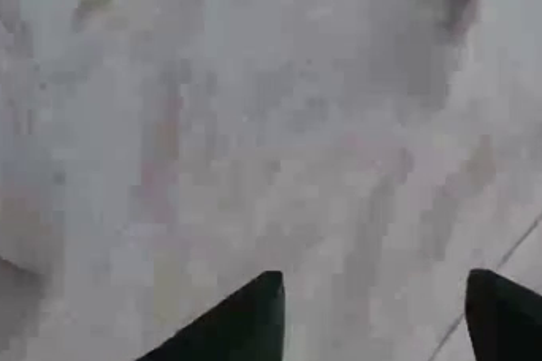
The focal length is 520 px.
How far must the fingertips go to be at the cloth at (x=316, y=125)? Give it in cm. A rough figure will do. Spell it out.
Twenty-one centimetres
